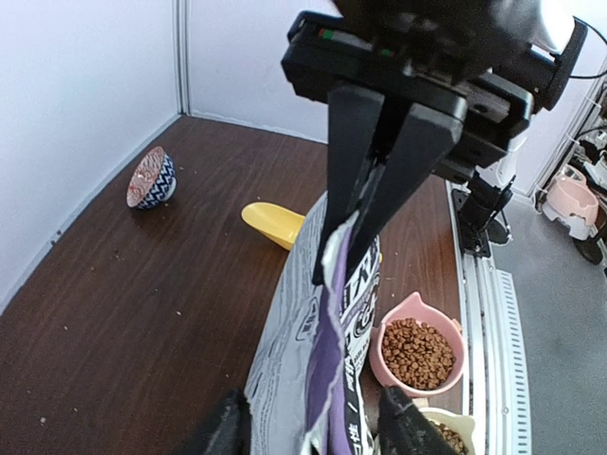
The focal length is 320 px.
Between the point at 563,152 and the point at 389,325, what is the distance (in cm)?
67.2

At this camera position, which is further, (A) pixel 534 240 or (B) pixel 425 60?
(A) pixel 534 240

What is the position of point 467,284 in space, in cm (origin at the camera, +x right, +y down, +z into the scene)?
(27.4, 8.4, 51.6)

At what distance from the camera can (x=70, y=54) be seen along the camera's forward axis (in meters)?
0.379

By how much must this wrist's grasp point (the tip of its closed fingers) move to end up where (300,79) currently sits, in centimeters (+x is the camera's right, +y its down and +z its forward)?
(-0.6, -11.6, 2.5)

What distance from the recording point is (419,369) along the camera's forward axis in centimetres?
35.4

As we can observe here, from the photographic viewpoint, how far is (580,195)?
63.5 cm

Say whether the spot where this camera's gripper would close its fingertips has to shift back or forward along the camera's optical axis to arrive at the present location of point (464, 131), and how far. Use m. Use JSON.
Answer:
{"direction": "forward", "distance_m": 0.036}

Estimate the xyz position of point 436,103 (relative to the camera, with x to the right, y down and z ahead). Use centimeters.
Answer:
(4.4, -4.7, 10.0)

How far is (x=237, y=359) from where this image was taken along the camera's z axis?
1.243 feet

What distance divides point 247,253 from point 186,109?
55.3 cm

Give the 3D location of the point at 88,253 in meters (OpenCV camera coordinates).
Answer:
(-0.372, 0.027, 0.443)

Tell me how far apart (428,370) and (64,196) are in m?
0.669

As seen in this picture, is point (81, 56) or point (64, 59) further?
point (81, 56)

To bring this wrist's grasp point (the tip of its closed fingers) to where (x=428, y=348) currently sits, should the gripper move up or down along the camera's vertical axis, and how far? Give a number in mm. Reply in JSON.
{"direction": "down", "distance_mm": 85}

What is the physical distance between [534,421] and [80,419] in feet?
2.069

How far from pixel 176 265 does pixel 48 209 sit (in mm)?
286

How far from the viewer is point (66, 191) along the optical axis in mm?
478

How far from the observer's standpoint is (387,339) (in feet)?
1.273

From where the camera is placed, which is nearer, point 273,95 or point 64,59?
point 64,59

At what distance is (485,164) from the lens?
0.145m

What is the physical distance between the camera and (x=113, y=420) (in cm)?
29.1

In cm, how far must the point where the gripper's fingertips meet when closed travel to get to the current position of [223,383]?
31.1

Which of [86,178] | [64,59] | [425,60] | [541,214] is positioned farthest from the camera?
[541,214]

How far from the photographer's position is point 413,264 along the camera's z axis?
0.530 meters

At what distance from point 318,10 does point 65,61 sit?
516mm

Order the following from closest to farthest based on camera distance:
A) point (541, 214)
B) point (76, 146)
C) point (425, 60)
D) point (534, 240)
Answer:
1. point (425, 60)
2. point (76, 146)
3. point (534, 240)
4. point (541, 214)
